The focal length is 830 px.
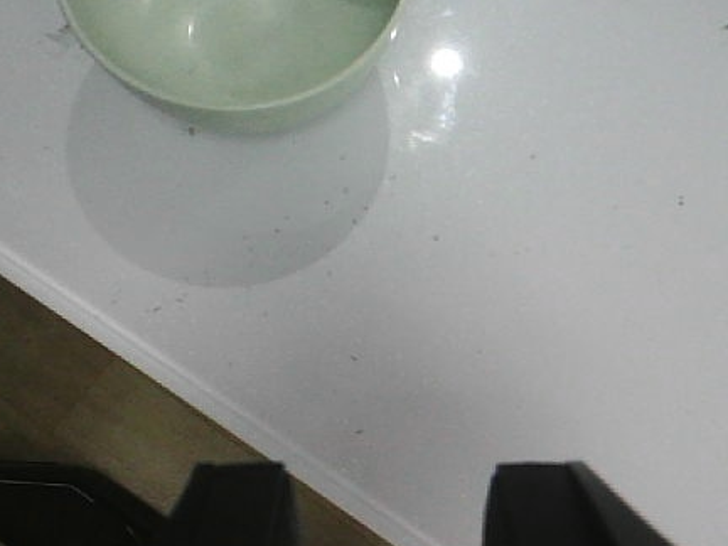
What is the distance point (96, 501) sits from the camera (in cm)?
98.9

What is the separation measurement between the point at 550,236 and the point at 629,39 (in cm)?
10.3

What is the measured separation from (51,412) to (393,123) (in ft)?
2.937

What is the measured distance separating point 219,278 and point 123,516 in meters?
0.745

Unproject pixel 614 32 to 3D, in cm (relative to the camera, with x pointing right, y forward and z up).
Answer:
(11.3, 37.9, 10.8)

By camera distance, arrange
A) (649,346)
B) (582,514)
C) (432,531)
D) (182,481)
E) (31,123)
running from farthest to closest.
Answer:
1. (182,481)
2. (31,123)
3. (649,346)
4. (432,531)
5. (582,514)

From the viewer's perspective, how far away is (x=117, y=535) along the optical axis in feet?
3.130

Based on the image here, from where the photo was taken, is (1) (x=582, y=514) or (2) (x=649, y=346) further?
(2) (x=649, y=346)

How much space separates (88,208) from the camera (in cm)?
34.8

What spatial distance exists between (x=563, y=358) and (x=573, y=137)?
9.8cm

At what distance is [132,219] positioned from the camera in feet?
1.138

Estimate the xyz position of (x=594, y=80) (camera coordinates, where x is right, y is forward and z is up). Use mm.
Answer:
(102, 371, 85)

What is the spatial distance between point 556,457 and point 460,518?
1.74 inches

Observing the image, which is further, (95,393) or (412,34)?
(95,393)

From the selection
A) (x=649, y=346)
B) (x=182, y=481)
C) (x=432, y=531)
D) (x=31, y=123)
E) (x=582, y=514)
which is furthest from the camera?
(x=182, y=481)

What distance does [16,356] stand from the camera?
1.132 meters

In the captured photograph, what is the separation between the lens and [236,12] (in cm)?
37.9

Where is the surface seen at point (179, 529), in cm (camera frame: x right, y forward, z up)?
(-2.1, 9.3, -2.9)

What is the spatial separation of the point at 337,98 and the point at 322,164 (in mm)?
40

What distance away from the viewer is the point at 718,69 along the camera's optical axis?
0.373m

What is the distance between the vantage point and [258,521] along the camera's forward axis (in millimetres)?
94

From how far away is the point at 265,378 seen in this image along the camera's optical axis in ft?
1.071
